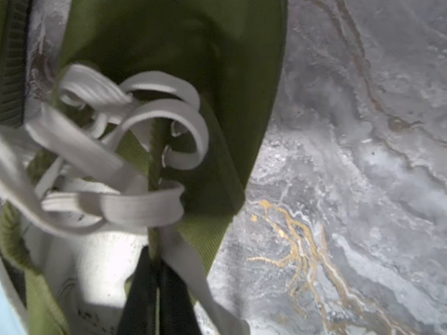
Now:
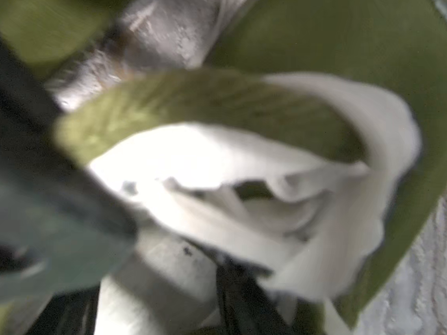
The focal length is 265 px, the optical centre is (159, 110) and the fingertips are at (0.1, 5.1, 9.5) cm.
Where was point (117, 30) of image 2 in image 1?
[33, 59]
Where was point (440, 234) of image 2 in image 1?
[353, 43]
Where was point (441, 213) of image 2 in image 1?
[345, 25]
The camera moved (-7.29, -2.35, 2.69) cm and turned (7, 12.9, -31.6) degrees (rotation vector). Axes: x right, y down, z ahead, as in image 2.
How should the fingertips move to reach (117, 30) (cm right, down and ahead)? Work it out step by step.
Match in image 1: (33, 59)
Lens distortion: small
Corrected for the turn = (33, 59) rotated by (-7, -12.9, 31.6) degrees = (3, 6)
Disparity in x = 3 - 117 = -114 px
Pixels from centre = 3 - 159 = -156 px
Depth = (focal length * move right - pixels from centre * move ahead) / disparity = (265 * (-7.29) - (-156) * 2.69) / (-114) = (-1931.85 - (-419.64)) / (-114) = -1512.21 / (-114) = 13.3 cm
Right of the camera ~ -2.1 cm
Down from the camera ~ -3.7 cm
Offset = (right, down, depth) - fingertips = (-2.1, -3.7, 13.3) - (0.1, 5.1, 9.5) = (-2.2, -8.8, 3.8) cm
Is that point where the fingertips would close? no
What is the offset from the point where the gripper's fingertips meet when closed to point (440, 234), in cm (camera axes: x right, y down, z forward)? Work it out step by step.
Match in image 1: (353, 43)
Lens distortion: small
Corrected for the turn = (353, 43) rotated by (-7, -12.9, 31.6) degrees = (272, 163)
Disparity in x = 272 - 440 = -168 px
Pixels from centre = 272 - 159 = 113 px
Depth = (focal length * move right - pixels from centre * move ahead) / disparity = (265 * (-7.29) - 113 * 2.69) / (-168) = (-1931.85 - 303.97) / (-168) = -2235.82 / (-168) = 13.3 cm
Right of the camera ~ 14.2 cm
Down from the camera ~ 5.8 cm
Offset = (right, down, depth) - fingertips = (14.2, 5.8, 13.3) - (0.1, 5.1, 9.5) = (14.1, 0.7, 3.8) cm
Is that point where the fingertips would close? no
